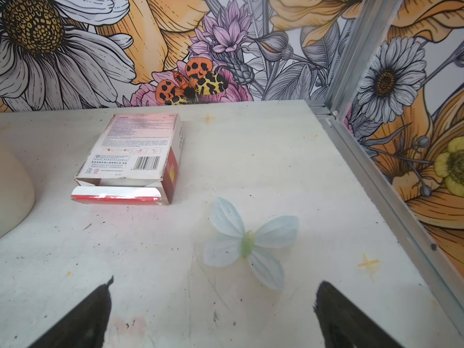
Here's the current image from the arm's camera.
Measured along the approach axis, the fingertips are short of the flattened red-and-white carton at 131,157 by 17 cm.
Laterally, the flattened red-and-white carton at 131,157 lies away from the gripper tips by 10 cm to the left.
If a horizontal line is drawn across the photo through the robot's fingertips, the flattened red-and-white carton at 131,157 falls above it.
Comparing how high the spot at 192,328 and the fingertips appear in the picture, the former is lower.
